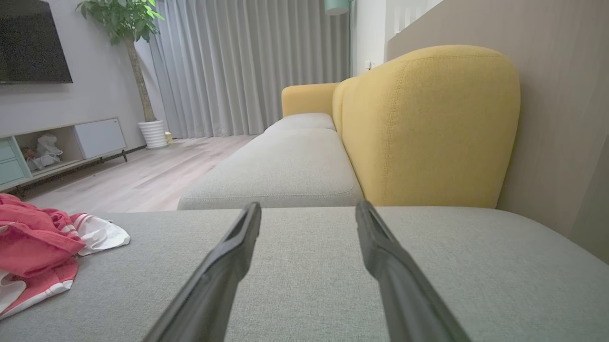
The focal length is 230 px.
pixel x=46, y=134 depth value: 1.998 meters.
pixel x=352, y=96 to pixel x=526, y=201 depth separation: 0.535 meters.
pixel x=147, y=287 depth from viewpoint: 0.284 meters.
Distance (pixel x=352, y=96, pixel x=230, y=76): 3.179 meters.
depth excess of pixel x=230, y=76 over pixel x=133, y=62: 0.612 meters.
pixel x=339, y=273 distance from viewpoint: 0.287 meters.
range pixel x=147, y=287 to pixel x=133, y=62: 3.810 meters.
